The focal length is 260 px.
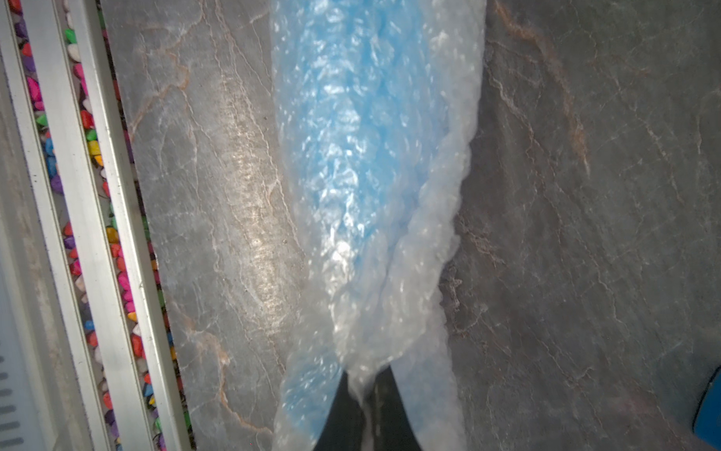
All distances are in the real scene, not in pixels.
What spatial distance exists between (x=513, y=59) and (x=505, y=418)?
0.23 meters

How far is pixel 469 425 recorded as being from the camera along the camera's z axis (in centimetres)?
19.2

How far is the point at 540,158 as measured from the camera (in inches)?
6.98

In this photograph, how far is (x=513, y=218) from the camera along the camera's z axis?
180 mm

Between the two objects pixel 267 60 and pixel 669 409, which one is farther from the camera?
pixel 669 409

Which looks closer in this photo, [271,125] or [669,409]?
[271,125]

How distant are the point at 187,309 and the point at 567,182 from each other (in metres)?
0.27

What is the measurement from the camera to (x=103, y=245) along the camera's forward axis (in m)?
0.18

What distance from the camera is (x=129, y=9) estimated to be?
0.17m

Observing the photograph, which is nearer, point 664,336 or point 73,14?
point 73,14

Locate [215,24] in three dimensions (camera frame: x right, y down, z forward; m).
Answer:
(-0.094, -0.122, 0.167)

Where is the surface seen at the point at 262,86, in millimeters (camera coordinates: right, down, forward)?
(-64, -85, 170)

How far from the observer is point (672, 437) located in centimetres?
19.5

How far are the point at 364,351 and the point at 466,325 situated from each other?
4.85 inches

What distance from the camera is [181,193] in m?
0.17

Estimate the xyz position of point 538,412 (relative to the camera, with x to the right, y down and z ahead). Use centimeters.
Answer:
(12.8, 12.5, 19.2)

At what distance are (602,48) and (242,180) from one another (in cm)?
25.7

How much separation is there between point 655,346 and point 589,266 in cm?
7.5

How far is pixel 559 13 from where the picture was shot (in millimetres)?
170

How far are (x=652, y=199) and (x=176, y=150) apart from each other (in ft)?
1.07

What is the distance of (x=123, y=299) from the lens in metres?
0.19
